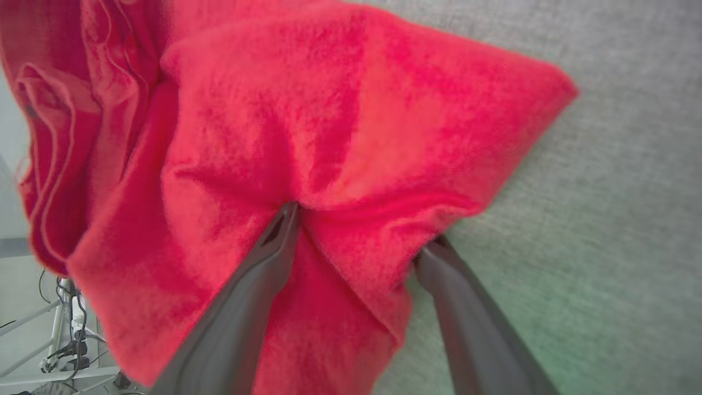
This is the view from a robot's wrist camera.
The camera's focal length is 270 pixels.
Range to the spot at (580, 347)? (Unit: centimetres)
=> I'd say 7.0 centimetres.
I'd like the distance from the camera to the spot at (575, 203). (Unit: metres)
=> Approximately 0.069 metres.
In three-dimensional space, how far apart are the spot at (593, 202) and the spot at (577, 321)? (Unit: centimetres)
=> ~3.3 centimetres
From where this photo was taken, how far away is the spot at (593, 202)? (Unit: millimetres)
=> Maybe 67 millimetres.
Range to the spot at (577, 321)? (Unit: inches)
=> I'd say 2.8 inches.
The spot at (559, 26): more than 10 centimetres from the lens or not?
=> No
